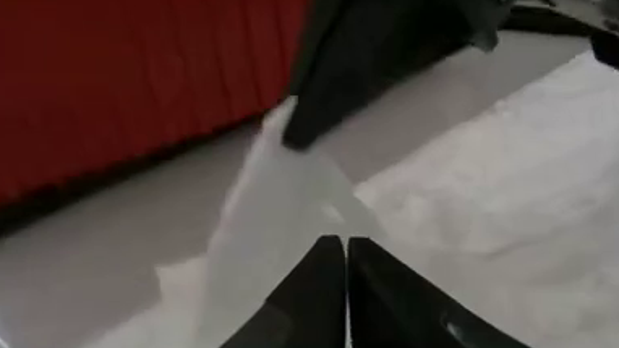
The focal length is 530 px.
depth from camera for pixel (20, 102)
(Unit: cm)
37.5 centimeters
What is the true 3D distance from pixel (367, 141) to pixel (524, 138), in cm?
13.6 centimeters
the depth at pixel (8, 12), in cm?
34.4 centimeters
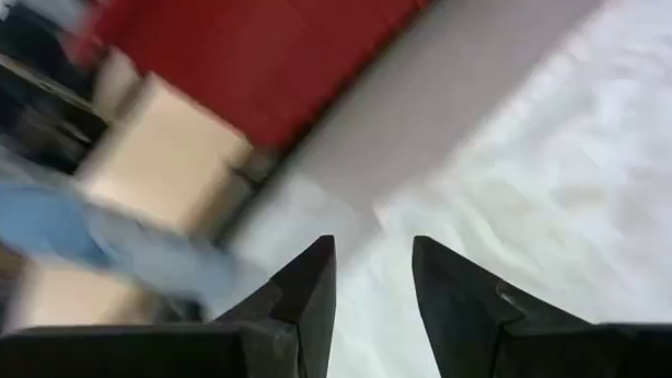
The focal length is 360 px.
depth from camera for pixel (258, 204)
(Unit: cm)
43.0 centimeters
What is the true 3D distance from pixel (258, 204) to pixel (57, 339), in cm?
39.9 centimeters
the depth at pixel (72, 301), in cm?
66.6 centimeters
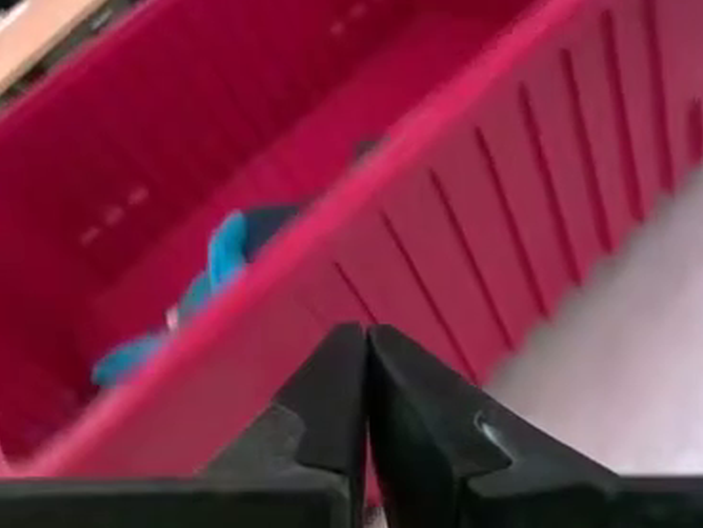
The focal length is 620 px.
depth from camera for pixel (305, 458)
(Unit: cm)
6.2 centimeters
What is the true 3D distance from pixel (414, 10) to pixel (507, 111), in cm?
41.5 centimeters
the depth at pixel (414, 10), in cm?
64.5 centimeters
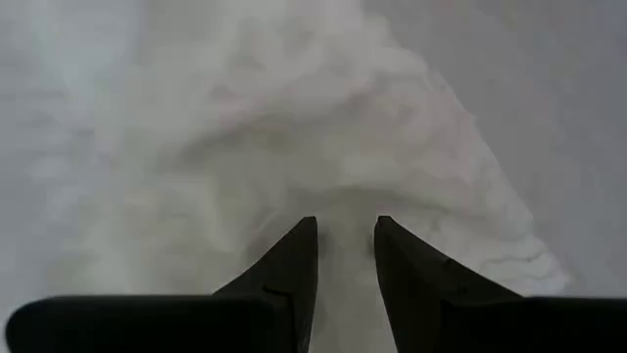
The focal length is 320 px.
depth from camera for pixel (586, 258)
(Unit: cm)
13.2 centimeters
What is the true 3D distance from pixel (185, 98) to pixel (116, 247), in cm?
6.0 centimeters
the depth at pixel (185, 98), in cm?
11.5 centimeters
